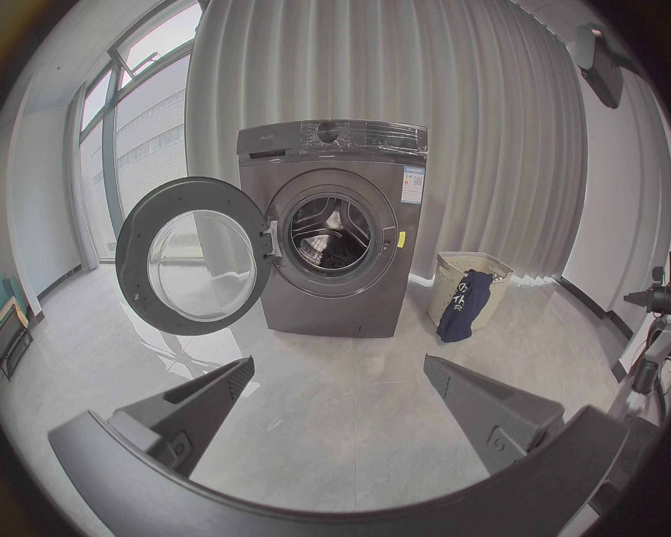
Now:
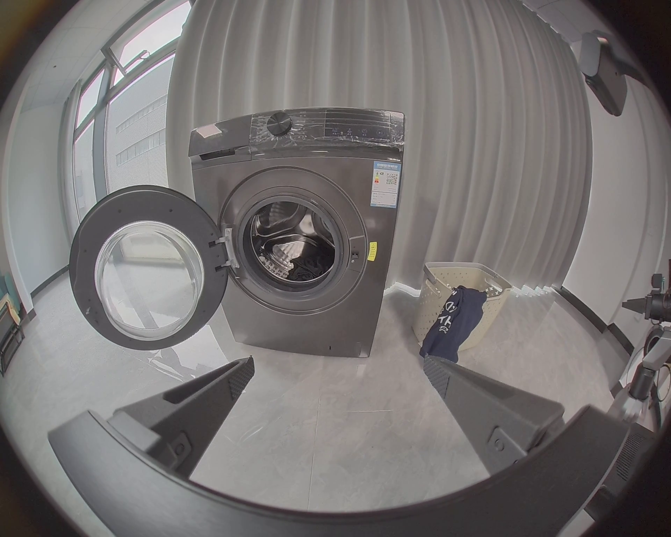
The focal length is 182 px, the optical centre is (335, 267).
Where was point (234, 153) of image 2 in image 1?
[284, 154]
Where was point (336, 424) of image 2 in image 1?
[372, 395]
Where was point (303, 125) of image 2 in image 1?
[348, 134]
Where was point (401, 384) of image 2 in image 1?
[423, 358]
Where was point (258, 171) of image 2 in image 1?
[306, 171]
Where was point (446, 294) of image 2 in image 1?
[458, 277]
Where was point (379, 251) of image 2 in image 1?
[406, 239]
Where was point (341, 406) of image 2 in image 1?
[374, 379]
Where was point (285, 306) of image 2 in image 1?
[322, 291]
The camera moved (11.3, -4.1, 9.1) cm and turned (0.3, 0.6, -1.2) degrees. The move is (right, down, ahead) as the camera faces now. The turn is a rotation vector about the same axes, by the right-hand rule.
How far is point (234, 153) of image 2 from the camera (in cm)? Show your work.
In image 1: (284, 154)
Lens distortion: too large to triangulate
Estimated depth ≈ 39.2 cm
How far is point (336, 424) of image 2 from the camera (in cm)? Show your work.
In image 1: (372, 395)
Lens distortion: too large to triangulate
Estimated depth ≈ 46.8 cm
